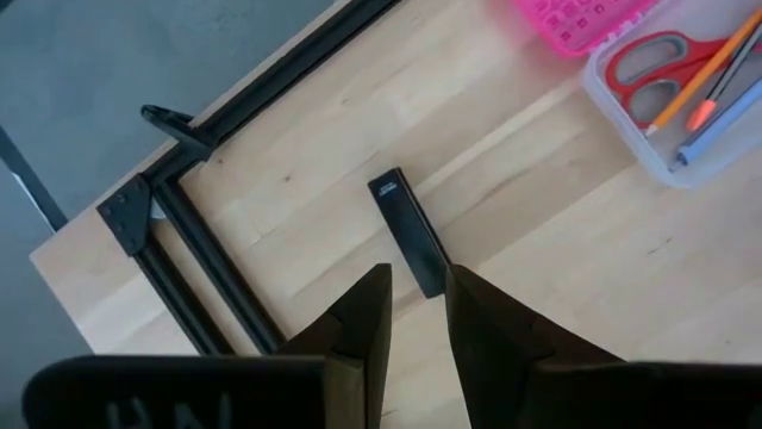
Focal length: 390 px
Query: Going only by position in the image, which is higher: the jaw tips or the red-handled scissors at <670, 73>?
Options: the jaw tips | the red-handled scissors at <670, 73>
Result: the red-handled scissors at <670, 73>
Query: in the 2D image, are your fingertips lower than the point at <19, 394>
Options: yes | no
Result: no
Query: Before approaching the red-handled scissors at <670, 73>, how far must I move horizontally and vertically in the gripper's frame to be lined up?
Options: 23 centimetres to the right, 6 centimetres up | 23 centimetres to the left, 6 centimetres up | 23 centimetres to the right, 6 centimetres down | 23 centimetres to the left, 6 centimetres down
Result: 23 centimetres to the right, 6 centimetres up
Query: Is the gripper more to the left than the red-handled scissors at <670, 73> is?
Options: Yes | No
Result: Yes
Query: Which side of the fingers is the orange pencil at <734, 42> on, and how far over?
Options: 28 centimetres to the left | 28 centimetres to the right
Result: 28 centimetres to the right
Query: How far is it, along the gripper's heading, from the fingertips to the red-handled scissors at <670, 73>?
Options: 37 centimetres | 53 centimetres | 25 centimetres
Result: 25 centimetres
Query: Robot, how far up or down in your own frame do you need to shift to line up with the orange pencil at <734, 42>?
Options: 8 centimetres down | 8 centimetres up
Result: 8 centimetres up
